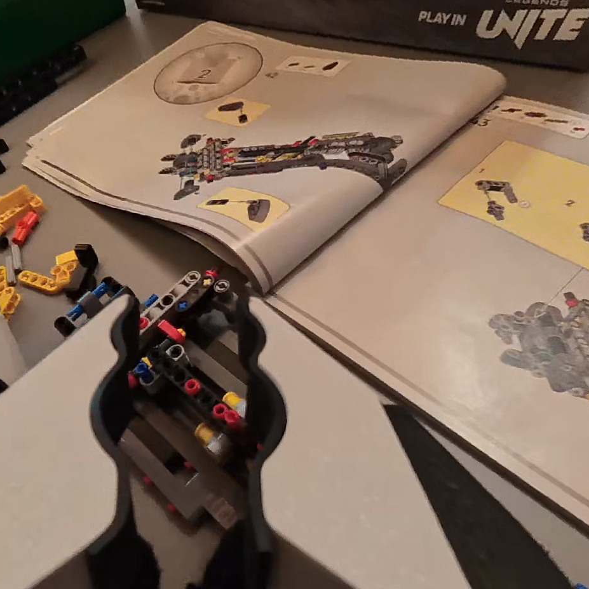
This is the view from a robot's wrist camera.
(1) Check whether the distance from the camera to pixel (214,363) is below 500mm.
Solution: yes
(2) If I'm looking through this camera, how far away is pixel (546,584)?
Solution: 68mm
(3) Find how much deeper pixel (182,20) is than pixel (199,160) in this image.
Solution: 151mm
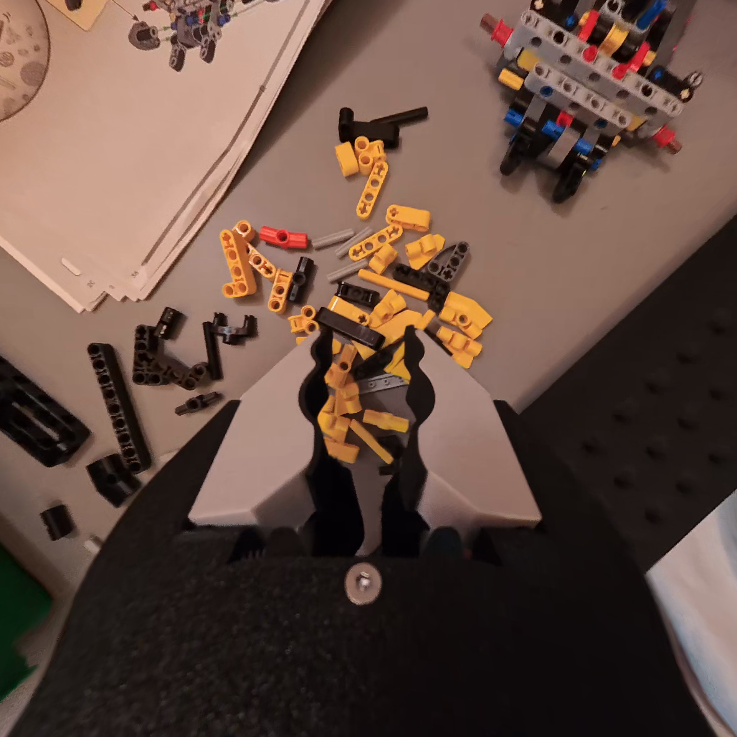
(4) Check whether the distance from the camera to pixel (448,427) is below 200mm.
Solution: yes
(5) If I'm looking through this camera, how far away is pixel (384,503)?
Solution: 172mm
(6) Find how much deeper pixel (0,71) is than pixel (298,443) in this image.
Solution: 80mm
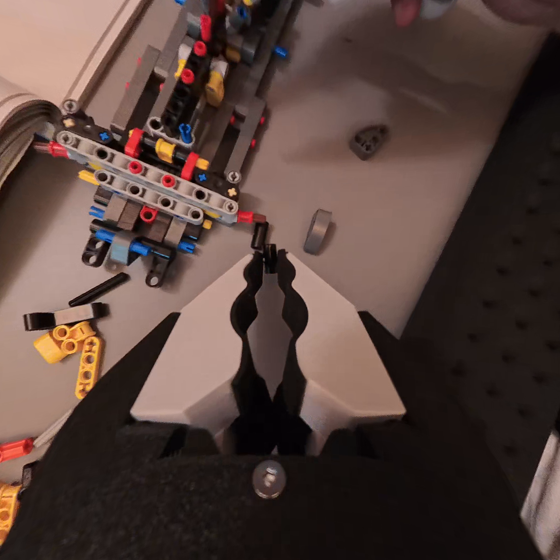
(7) Check whether the distance from the camera to pixel (146,36) is below 80mm.
Solution: no
(8) If I'm looking through this camera, how far away is pixel (142,386)?
Solution: 69mm
